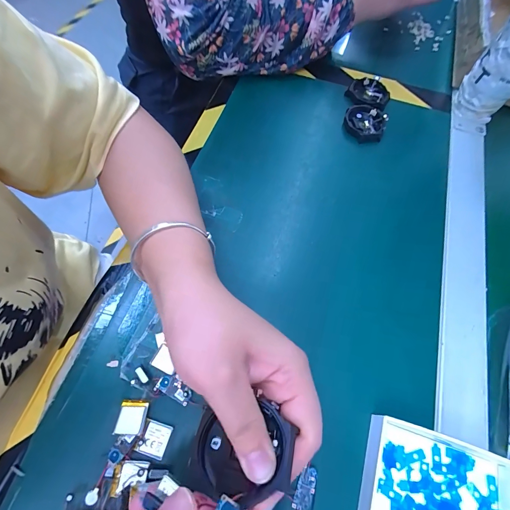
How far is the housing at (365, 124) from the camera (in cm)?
37.1
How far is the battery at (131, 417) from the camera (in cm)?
22.1
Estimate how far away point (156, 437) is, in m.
0.216
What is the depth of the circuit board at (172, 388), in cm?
23.4
